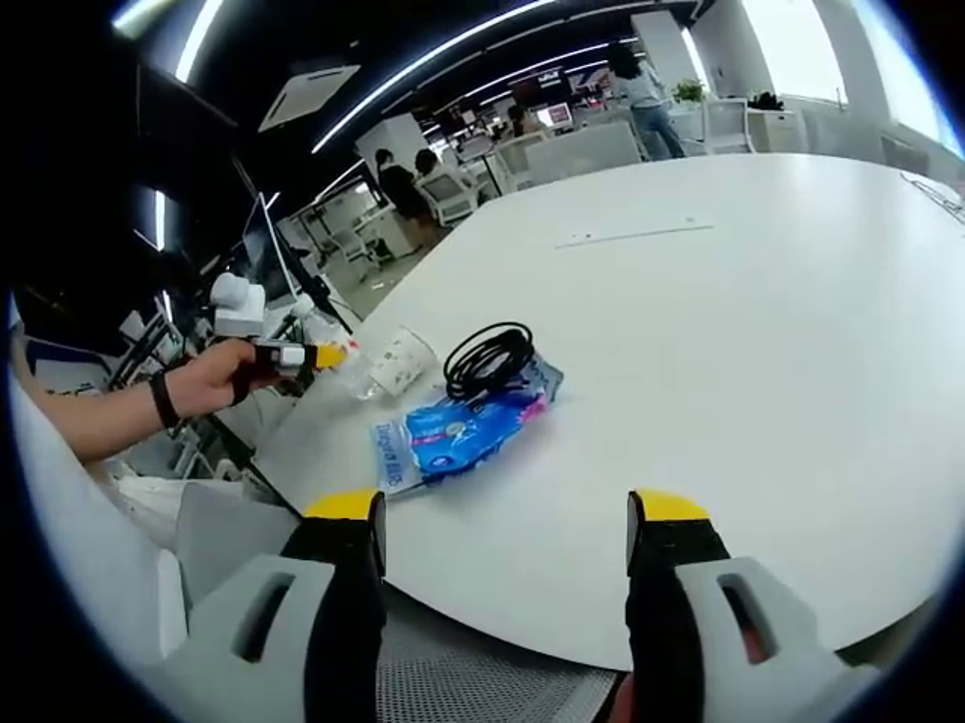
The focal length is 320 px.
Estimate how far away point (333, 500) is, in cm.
9.0
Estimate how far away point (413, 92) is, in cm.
384.9
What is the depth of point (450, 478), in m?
0.279
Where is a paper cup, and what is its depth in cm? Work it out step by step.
Position in the image: (407, 357)
Edge pixels: (383, 386), (421, 340)
Span in the image = sqrt((421 - 383)^2 + (386 - 340)^2) = 60 px
Actual span: about 7.5 cm
Depth = focal length * actual span / span in the image = 320 * 7.5 / 60 = 40.0 cm
